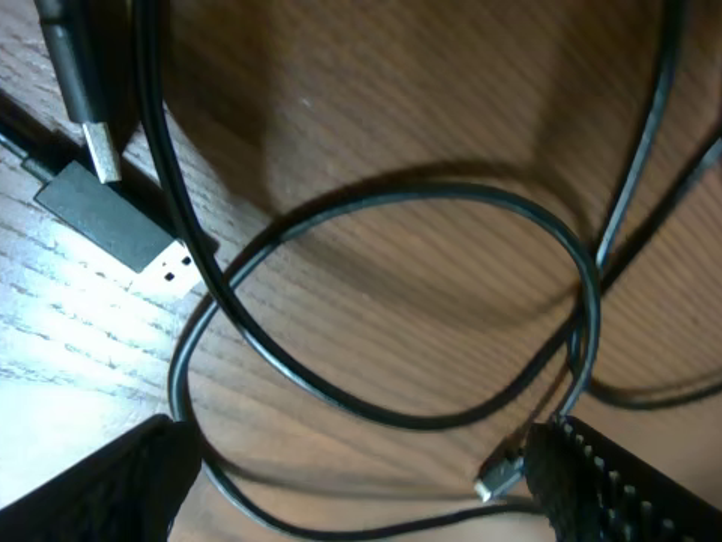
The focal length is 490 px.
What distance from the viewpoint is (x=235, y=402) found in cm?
15.7

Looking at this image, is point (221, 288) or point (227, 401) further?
point (227, 401)

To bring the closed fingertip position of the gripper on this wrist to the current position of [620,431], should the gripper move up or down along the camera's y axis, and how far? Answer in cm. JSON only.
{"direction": "down", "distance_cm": 3.8}

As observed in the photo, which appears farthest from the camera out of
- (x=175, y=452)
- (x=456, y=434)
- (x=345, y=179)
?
(x=456, y=434)

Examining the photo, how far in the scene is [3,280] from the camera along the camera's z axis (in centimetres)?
11.8

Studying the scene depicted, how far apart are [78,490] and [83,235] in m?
0.07

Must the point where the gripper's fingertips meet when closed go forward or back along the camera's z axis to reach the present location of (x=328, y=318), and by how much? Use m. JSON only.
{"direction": "forward", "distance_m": 0.050}

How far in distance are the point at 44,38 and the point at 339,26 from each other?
0.187 ft

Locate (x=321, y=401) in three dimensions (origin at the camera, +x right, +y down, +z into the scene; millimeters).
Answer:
(-13, 44, 164)

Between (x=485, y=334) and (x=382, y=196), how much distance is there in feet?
0.22

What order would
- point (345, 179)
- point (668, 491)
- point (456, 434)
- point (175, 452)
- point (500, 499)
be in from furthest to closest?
point (500, 499) → point (456, 434) → point (345, 179) → point (175, 452) → point (668, 491)

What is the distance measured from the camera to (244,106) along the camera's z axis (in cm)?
10.8

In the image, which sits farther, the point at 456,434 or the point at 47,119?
the point at 456,434

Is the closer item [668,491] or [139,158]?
[668,491]

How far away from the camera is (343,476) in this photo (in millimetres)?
191

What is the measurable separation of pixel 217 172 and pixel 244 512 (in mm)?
134

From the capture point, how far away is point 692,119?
0.13 m

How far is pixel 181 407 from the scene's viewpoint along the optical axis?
5.88 inches

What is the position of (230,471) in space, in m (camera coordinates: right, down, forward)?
(-0.047, 0.072, 0.175)

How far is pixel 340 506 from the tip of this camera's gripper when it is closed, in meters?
0.12

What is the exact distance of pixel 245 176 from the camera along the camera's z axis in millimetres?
117

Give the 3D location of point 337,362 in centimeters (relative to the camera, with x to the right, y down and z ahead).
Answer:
(-0.7, 2.9, 15.6)

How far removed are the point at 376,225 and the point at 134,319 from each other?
0.07 m

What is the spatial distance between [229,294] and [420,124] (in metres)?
0.07

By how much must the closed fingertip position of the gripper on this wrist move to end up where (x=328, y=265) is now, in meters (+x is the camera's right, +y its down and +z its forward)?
(-0.009, -0.035, 0.040)

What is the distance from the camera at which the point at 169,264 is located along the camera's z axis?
0.12 meters

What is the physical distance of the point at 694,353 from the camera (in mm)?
195
